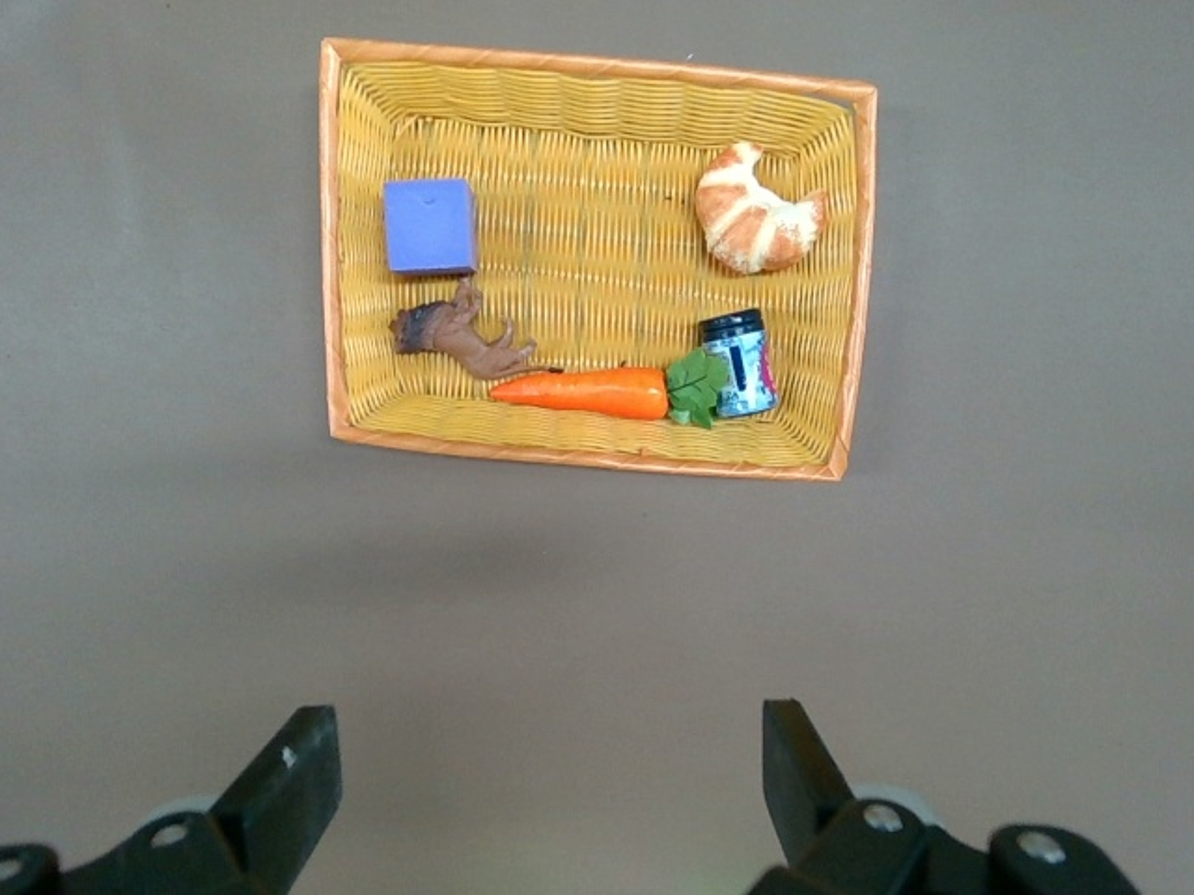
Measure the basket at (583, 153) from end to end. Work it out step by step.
Physical size ~ 39.6 cm
Endpoints: (323, 242), (868, 282)
Apparent size = sqrt((868 - 323)**2 + (282 - 242)**2) = 546 px
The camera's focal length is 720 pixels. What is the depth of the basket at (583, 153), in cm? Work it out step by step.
Distance from the camera = focal length * physical size / apparent size = 720 * 39.6 / 546 = 52.2 cm
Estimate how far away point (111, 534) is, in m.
0.614
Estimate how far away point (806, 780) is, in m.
0.117
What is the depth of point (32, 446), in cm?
60.5
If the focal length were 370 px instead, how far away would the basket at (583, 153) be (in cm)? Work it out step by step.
Distance from the camera = focal length * physical size / apparent size = 370 * 39.6 / 546 = 26.8 cm
